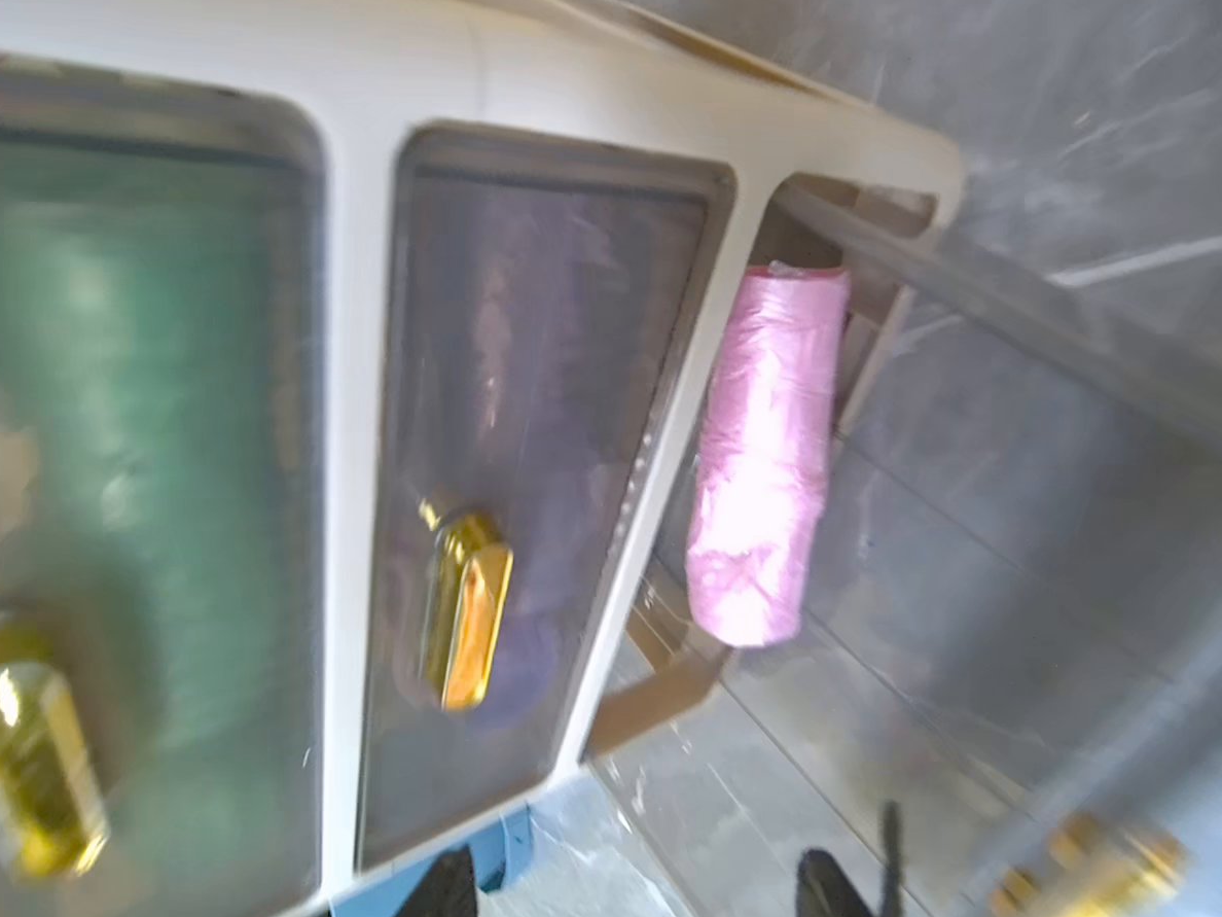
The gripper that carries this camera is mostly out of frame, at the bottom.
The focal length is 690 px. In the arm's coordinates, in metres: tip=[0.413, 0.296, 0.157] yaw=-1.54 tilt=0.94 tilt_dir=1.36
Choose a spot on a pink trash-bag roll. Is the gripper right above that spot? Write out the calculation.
Pink trash-bag roll: at (764, 431)
Going straight down, the gripper lands at: (1077, 604)
Error right in the picture: about -0.066 m
Error up in the picture: about 0.038 m
Picture right, in the arm's axes = (cos(yaw), sin(yaw)) = (cos(-1.54), sin(-1.54)) = (0.031, -1.000)
Picture up, in the arm's axes = (-sin(yaw), cos(yaw)) = (1.000, 0.031)
Move = error right * picture right + error up * picture up = -0.066 * (0.031, -1.000) + 0.038 * (1.000, 0.031) = (0.036, 0.067) m
New position = tip + move = (0.413, 0.296) + (0.036, 0.067) = (0.449, 0.363) m
Length of the move = sqrt(0.036^2 + 0.067^2) = 0.076 m
Lined up (within 0.02 m)? 0.076 >= 0.02, so no
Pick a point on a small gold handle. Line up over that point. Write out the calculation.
Small gold handle: at (469, 552)
Going straight down, the gripper lands at: (1077, 604)
Error right in the picture: about -0.066 m
Error up in the picture: about 0.024 m
Picture right, in the arm's axes = (cos(yaw), sin(yaw)) = (cos(-1.54), sin(-1.54)) = (0.031, -1.000)
Picture up, in the arm's axes = (-sin(yaw), cos(yaw)) = (1.000, 0.031)
Move = error right * picture right + error up * picture up = -0.066 * (0.031, -1.000) + 0.024 * (1.000, 0.031) = (0.022, 0.067) m
New position = tip + move = (0.413, 0.296) + (0.022, 0.067) = (0.435, 0.363) m
Length of the move = sqrt(0.022^2 + 0.067^2) = 0.071 m
Lined up to begin with (within 0.02 m)? 0.071 >= 0.02, so no
